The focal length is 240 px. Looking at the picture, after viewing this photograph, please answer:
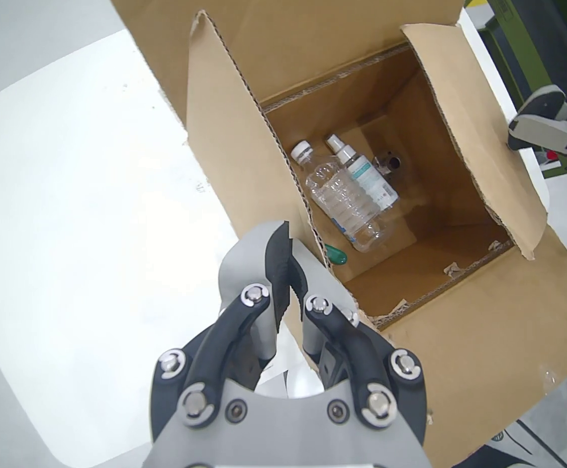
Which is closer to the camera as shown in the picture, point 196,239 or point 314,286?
point 314,286

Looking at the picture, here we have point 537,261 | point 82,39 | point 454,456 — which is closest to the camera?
point 454,456

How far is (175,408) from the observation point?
2.40 inches

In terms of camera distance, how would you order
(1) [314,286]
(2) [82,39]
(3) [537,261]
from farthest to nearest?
(2) [82,39] > (3) [537,261] > (1) [314,286]

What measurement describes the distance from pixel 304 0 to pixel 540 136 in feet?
0.747

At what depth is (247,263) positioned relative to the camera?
103mm

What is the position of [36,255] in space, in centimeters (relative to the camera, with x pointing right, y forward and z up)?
(-36.7, 34.2, -3.2)

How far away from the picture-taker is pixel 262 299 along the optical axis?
0.295 feet

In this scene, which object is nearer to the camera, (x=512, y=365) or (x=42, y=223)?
(x=512, y=365)

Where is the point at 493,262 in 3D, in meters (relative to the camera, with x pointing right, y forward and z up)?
(0.215, 0.231, -0.029)

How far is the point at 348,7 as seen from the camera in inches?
7.46

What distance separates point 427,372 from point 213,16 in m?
0.324

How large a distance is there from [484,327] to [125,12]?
1.201ft

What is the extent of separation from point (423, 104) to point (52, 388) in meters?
0.679

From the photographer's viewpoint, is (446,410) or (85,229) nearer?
(446,410)

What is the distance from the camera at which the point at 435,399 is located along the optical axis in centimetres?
19.1

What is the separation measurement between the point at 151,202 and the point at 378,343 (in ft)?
1.228

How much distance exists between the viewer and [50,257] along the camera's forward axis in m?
0.344

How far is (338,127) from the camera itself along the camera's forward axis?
0.369m

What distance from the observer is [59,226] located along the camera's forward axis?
13.66 inches

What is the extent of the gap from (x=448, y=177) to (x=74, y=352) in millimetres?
610

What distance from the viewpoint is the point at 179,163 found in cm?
36.8

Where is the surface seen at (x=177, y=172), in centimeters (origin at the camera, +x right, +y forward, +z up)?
(-16.1, 36.8, 9.3)
